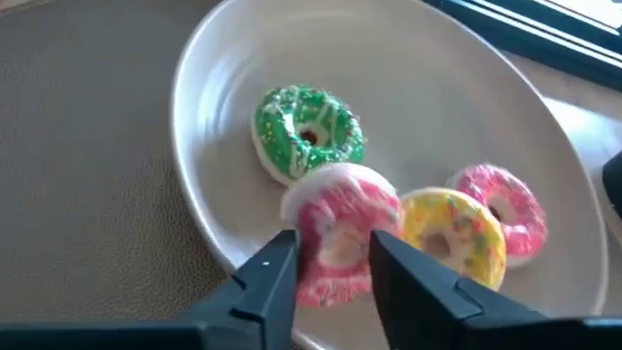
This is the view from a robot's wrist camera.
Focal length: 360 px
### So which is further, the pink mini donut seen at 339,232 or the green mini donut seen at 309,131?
the green mini donut

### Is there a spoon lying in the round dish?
No, there is no spoon in the dish.

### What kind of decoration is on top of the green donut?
White drizzle and sprinkles

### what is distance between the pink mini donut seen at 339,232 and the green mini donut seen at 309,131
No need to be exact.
63 mm

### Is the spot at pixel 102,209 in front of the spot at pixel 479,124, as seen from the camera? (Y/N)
Y

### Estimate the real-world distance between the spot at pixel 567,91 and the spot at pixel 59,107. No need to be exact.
355 mm

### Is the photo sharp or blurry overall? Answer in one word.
Blurry

